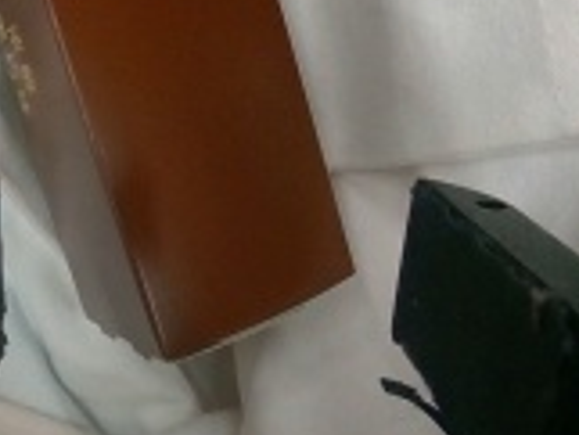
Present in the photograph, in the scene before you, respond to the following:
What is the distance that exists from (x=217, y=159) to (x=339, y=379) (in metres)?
0.077

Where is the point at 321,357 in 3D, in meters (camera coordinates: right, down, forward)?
(0.007, 0.036, 0.207)

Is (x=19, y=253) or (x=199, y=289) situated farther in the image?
(x=19, y=253)

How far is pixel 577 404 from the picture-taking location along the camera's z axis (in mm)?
79

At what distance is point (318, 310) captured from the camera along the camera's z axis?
210 millimetres

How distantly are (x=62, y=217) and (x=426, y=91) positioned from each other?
96 mm

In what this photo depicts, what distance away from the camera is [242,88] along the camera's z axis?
159mm

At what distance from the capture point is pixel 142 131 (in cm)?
14.8

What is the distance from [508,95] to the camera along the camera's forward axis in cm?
19.7

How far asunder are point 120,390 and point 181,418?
1.8 cm

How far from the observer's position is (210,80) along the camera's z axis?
155 mm

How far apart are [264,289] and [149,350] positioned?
2.7 cm

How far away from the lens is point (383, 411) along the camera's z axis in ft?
0.676

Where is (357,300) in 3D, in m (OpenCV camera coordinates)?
(0.017, 0.022, 0.215)

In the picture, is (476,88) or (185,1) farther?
(476,88)

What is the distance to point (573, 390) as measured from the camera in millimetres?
78

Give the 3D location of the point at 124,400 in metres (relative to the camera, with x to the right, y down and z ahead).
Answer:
(-0.045, 0.050, 0.211)

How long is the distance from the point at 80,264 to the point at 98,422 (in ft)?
0.176

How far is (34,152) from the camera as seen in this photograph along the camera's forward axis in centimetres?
18.3

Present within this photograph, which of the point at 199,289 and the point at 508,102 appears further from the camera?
the point at 508,102

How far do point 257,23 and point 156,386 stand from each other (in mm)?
105
